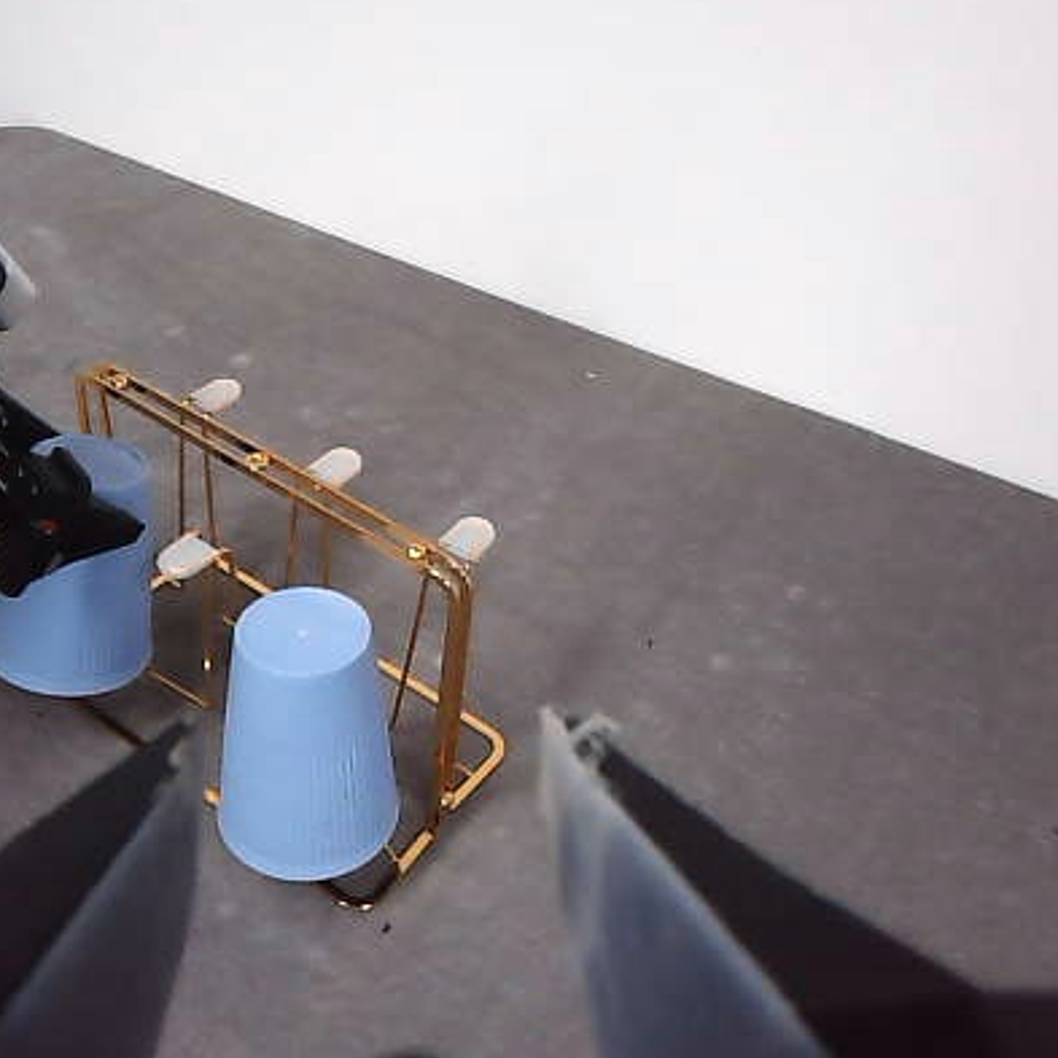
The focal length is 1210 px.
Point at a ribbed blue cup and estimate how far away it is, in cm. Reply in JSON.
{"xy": [305, 776], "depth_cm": 48.9}
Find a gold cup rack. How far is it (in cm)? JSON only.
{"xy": [109, 386], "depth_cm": 54.0}
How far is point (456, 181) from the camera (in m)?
0.923
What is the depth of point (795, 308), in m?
0.841
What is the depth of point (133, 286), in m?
0.921
